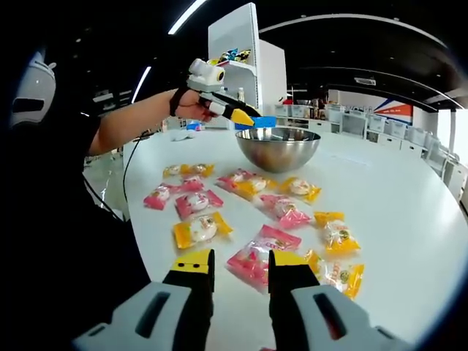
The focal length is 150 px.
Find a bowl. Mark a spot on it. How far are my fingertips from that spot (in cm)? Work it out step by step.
Where the fingertips would meet: at (253, 239), depth ~ 12.8 cm
Bowl: at (278, 150), depth ~ 27.4 cm
Forward = object depth - fingertip depth = 27.4 - 12.8 = 14.6 cm
Right of the fingertips ~ 5.7 cm
Down from the fingertips ~ -10.3 cm
Distance = sqrt(forward**2 + right**2 + down**2) = sqrt(14.6**2 + 5.7**2 + (-10.3)**2) = 18.8 cm
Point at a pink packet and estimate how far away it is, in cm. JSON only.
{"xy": [252, 257], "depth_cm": 13.8}
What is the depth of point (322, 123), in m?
2.09
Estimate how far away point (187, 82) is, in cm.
30.0
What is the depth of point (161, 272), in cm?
13.0
